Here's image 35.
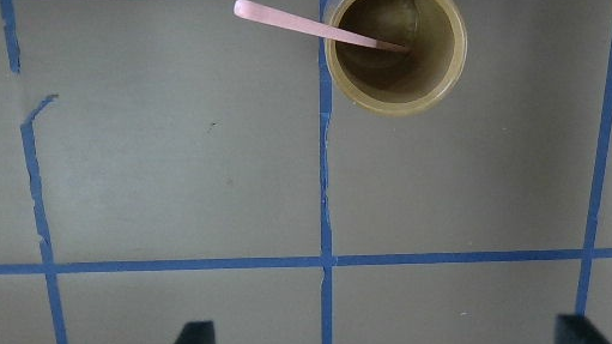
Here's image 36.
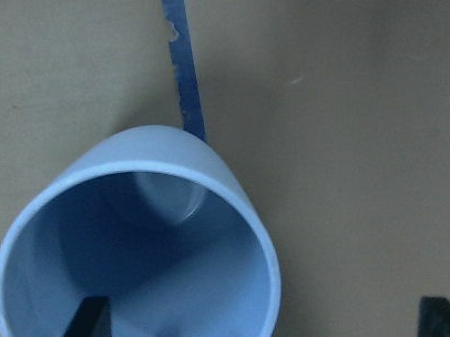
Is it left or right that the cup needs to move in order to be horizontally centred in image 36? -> Right.
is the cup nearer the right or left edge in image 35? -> Right.
